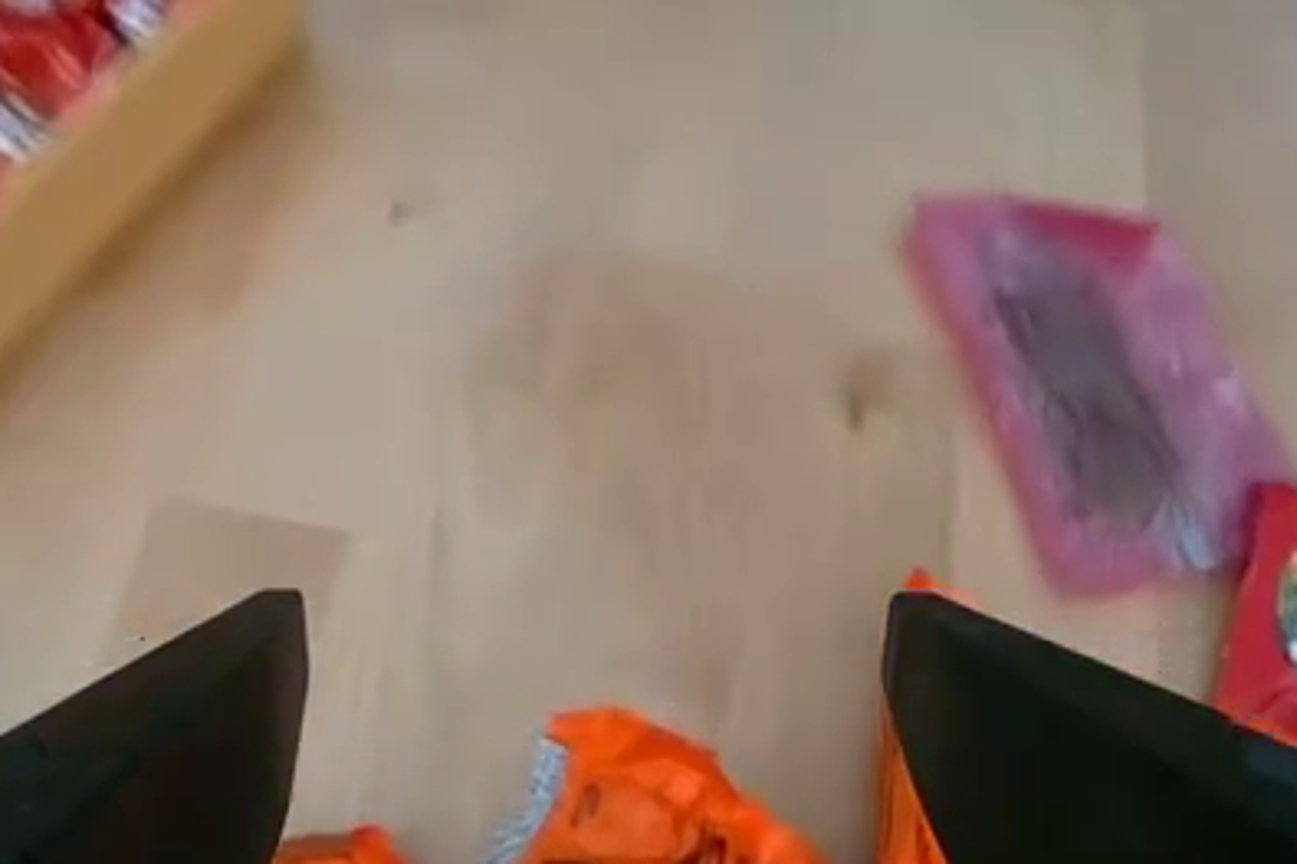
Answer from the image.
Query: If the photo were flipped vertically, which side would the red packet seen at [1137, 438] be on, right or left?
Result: right
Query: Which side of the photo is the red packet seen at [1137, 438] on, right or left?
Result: right
